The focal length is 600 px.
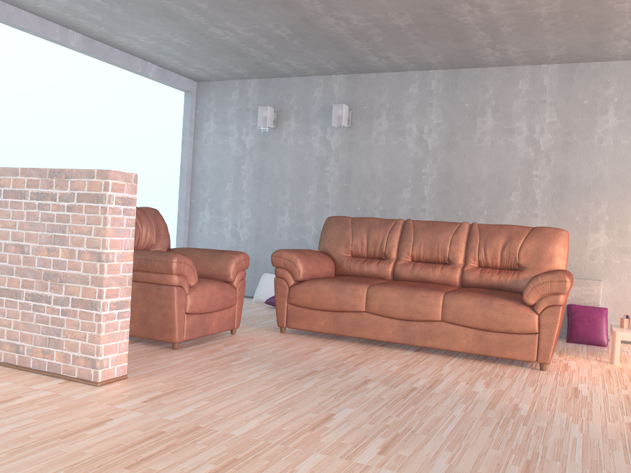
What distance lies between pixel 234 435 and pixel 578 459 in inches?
53.2

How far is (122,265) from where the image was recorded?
3.05 metres

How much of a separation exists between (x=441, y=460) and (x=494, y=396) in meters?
1.07

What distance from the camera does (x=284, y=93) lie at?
6.67m

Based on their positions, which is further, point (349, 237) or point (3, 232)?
point (349, 237)

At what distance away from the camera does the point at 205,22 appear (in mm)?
5001

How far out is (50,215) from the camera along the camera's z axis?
10.1 ft

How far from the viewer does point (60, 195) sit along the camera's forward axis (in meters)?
3.06

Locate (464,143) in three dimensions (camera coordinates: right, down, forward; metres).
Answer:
(1.45, -0.90, 5.84)

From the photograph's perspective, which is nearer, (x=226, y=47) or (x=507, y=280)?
(x=507, y=280)

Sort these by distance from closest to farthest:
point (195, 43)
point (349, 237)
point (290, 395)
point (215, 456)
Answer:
point (215, 456) < point (290, 395) < point (349, 237) < point (195, 43)

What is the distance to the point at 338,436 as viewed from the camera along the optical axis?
2431mm

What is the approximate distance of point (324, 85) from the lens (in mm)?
6466

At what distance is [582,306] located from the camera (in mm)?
5167

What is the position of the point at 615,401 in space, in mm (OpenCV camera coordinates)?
(1631, 896, 3249)

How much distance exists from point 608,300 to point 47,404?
15.1 ft

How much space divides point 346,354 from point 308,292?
68 centimetres

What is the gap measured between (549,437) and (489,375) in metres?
1.11

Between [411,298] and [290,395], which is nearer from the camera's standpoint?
[290,395]

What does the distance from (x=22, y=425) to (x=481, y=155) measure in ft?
15.2

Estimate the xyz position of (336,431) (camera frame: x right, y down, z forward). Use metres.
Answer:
(0.09, 0.81, 2.50)

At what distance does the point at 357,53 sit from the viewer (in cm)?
558

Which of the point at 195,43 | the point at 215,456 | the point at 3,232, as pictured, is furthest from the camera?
the point at 195,43
